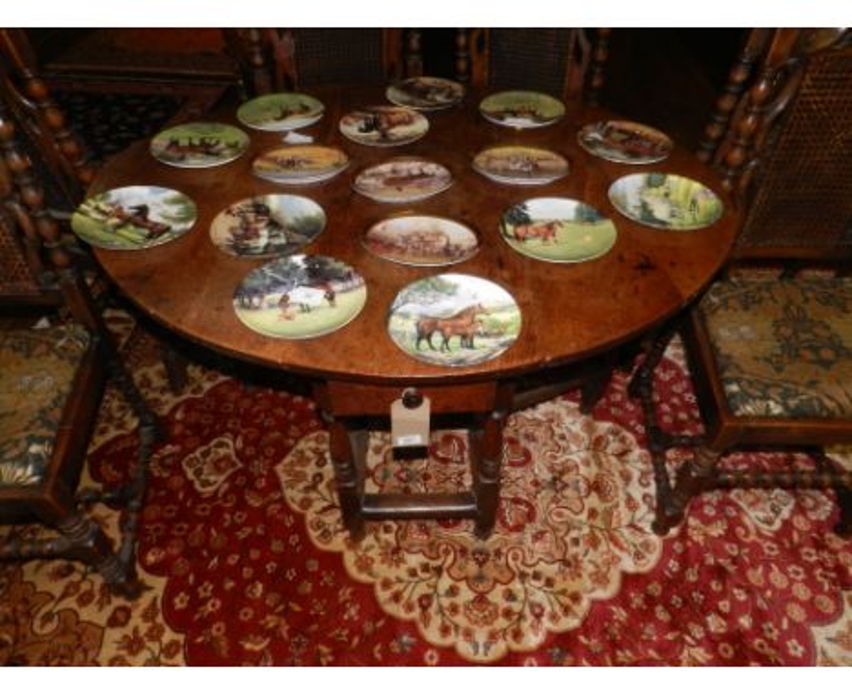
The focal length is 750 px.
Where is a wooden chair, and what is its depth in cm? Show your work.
Position in the image: (321, 57)
Edge pixels: (235, 57), (417, 55)
Size in the image = √((417 − 235)² + (57 − 55)²) = 182 px
Physical size ≈ 50.4 cm
Distance = focal length × physical size ÷ size in the image = 750 × 50.4 ÷ 182 = 207.7 cm
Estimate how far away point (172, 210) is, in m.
1.445
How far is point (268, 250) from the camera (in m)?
1.363
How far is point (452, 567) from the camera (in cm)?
173.5
